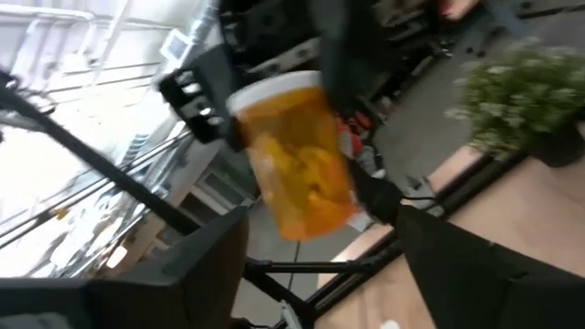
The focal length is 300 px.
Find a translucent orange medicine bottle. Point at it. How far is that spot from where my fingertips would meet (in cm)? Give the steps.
Where the fingertips would meet: pixel (322, 216), depth ≈ 10.9 cm
Translucent orange medicine bottle: pixel (279, 108), depth ≈ 12.1 cm
Ahead = object depth − fingertip depth = 12.1 − 10.9 = 1.2 cm
Right of the fingertips ≈ -1.6 cm
Down from the fingertips ≈ -4.2 cm
Straight-line distance = √(ahead² + right² + down²) = √(1.2² + (-1.6)² + (-4.2)²) = 4.7 cm
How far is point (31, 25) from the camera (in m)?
2.26
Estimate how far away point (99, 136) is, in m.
3.79
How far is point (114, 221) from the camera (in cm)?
471.2
